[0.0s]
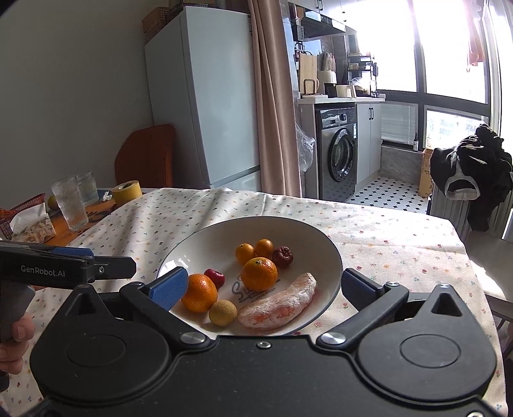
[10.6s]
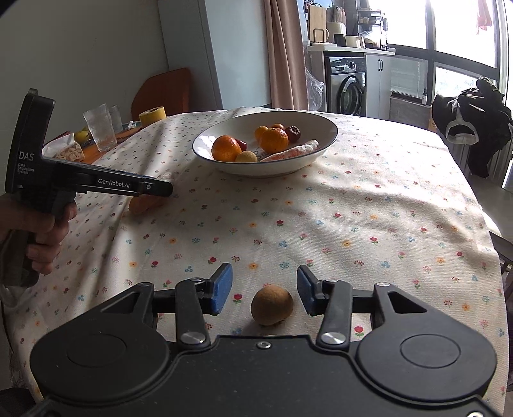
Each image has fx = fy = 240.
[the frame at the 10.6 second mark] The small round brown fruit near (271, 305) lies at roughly 5 inches from the camera.
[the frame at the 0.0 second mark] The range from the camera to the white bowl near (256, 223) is 13 inches.
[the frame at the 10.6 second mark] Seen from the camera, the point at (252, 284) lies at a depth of 7 inches.
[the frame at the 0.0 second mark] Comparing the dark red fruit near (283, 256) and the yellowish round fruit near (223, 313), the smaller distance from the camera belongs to the yellowish round fruit.
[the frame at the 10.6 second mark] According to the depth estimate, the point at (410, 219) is 8 inches from the camera.
